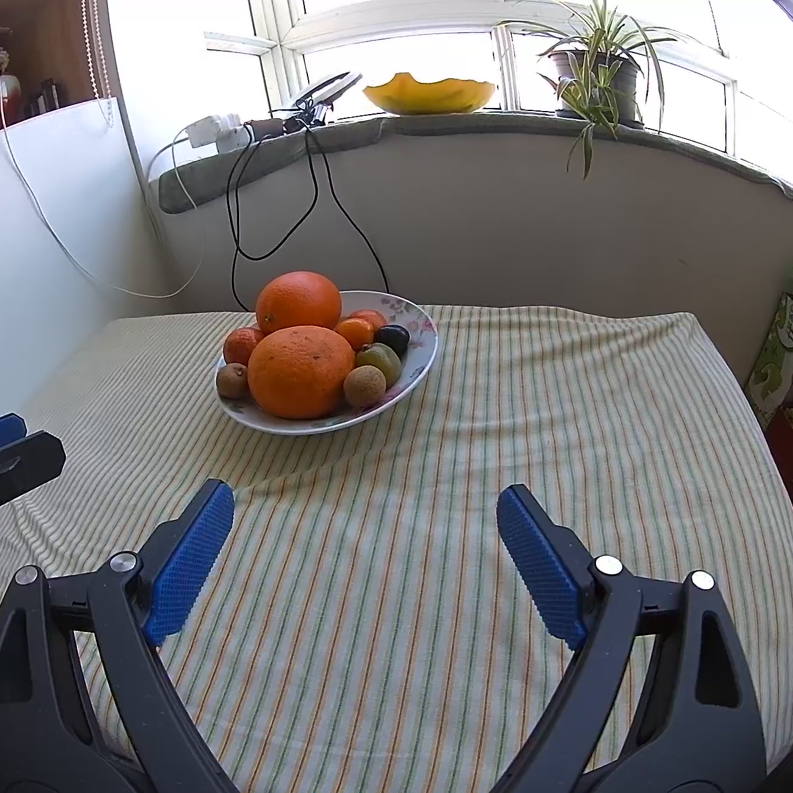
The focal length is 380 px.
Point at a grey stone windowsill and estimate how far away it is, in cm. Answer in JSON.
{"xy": [205, 177], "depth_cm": 50.2}
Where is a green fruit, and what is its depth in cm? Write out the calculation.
Position in the image: (375, 354)
Endpoints: (361, 348), (400, 374)
Size in the image = √((400 - 361)² + (374 - 348)²) = 47 px
Actual size ≈ 3.2 cm
Depth = focal length × actual size / size in the image = 380 × 3.2 / 47 = 25.9 cm
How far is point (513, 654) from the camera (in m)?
0.129
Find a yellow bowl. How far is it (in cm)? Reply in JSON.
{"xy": [405, 97], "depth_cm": 37.6}
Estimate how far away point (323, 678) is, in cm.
13.4
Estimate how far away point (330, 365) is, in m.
0.234
